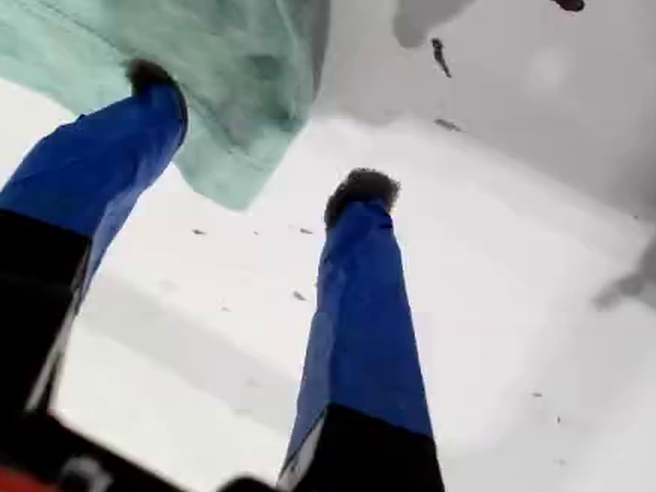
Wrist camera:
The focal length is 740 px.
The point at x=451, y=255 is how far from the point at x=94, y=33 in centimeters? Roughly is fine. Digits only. 11
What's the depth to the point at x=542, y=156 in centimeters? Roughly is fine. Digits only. 18
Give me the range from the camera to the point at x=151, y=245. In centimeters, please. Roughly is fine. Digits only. 25
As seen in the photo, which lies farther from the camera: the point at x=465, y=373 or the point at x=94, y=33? point at x=465, y=373
